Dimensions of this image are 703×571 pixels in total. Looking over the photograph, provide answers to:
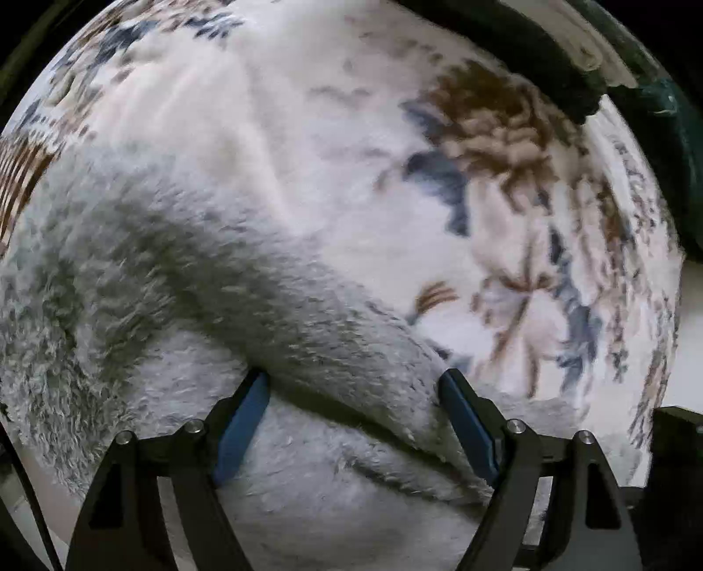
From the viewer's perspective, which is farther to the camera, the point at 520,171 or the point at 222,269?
the point at 520,171

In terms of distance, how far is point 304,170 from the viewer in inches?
5.20

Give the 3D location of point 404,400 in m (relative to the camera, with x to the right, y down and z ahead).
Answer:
(0.020, 0.041, 0.101)

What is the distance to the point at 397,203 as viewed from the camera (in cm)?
14.3

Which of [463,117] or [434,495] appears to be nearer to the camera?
[434,495]

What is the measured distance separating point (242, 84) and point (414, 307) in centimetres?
17.9

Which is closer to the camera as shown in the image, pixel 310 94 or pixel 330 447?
pixel 330 447

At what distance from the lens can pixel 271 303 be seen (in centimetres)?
9.2

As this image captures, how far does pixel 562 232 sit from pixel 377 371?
0.666 feet

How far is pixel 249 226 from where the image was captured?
8.7cm

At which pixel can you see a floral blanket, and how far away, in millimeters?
(352, 131), 138 millimeters

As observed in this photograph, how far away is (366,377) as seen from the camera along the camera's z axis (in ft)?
0.327

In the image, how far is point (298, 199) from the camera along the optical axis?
5.17 inches

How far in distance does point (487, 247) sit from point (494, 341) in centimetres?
6.0

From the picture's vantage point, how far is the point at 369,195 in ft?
0.458

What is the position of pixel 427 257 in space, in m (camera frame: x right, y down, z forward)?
(0.041, -0.022, 0.146)

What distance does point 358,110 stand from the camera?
0.139m

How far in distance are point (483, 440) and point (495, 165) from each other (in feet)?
0.587
